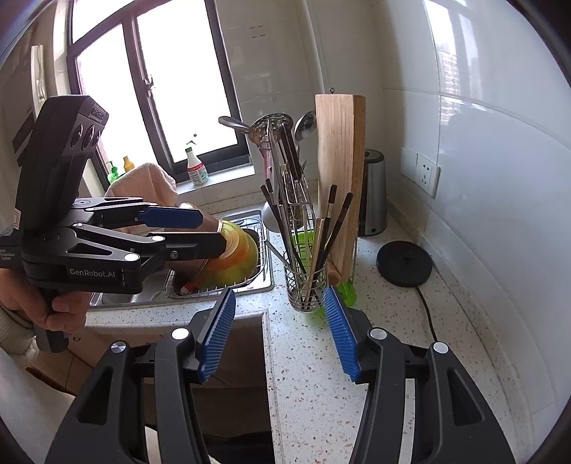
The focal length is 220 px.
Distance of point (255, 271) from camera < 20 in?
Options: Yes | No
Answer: No
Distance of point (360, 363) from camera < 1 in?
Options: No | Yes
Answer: No
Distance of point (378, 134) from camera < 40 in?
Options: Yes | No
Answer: Yes
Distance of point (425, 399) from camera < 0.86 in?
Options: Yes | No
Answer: No
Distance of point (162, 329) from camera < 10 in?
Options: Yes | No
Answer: No
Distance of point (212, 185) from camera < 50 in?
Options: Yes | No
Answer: Yes
